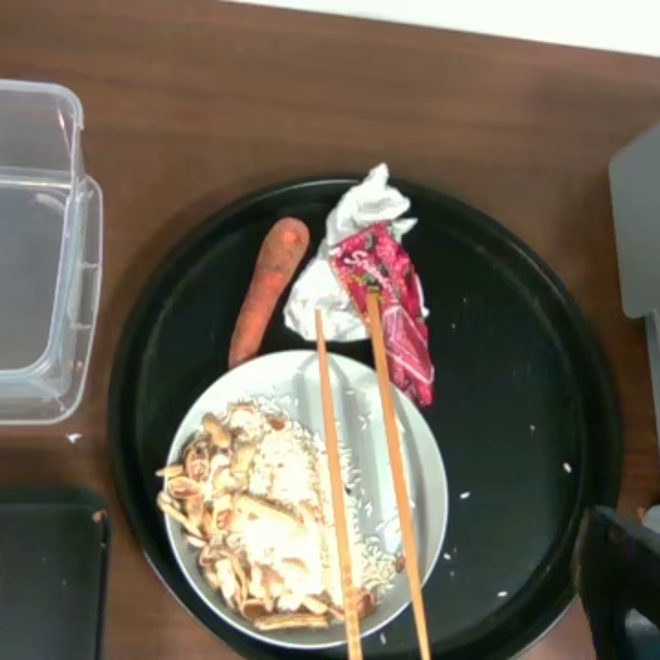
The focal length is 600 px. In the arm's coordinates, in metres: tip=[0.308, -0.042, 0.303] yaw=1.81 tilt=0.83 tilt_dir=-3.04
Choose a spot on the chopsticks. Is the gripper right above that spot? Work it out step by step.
Chopsticks: pixel (334, 457)
Spot straight below the gripper: (217, 552)
Error right in the picture ≈ 0.076 m
Error up in the picture ≈ 0.062 m
Picture right, in the arm's axes = (cos(yaw), sin(yaw)) = (cos(1.81), sin(1.81)) = (-0.237, 0.972)
Picture up, in the arm's axes = (-sin(yaw), cos(yaw)) = (-0.972, -0.237)
Move = error right × picture right + error up × picture up = 0.076 × (-0.237, 0.972) + 0.062 × (-0.972, -0.237) = (-0.078, 0.059) m
Goal = tip + move = (0.308, -0.042) + (-0.078, 0.059) = (0.230, 0.017) m
Distance to move = √((-0.078)² + 0.059²) = 0.098 m
Lined up (within 0.02 m)? 0.098 ≥ 0.02, so no
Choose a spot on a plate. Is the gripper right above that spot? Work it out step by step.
Plate: pixel (415, 481)
Spot straight below the gripper: (217, 552)
Error right in the picture ≈ 0.133 m
Error up in the picture ≈ 0.048 m
Picture right, in the arm's axes = (cos(yaw), sin(yaw)) = (cos(1.81), sin(1.81)) = (-0.237, 0.972)
Picture up, in the arm's axes = (-sin(yaw), cos(yaw)) = (-0.972, -0.237)
Move = error right × picture right + error up × picture up = 0.133 × (-0.237, 0.972) + 0.048 × (-0.972, -0.237) = (-0.078, 0.118) m
Goal = tip + move = (0.308, -0.042) + (-0.078, 0.118) = (0.230, 0.076) m
Distance to move = √((-0.078)² + 0.118²) = 0.141 m
Lined up (within 0.02 m)? 0.141 ≥ 0.02, so no
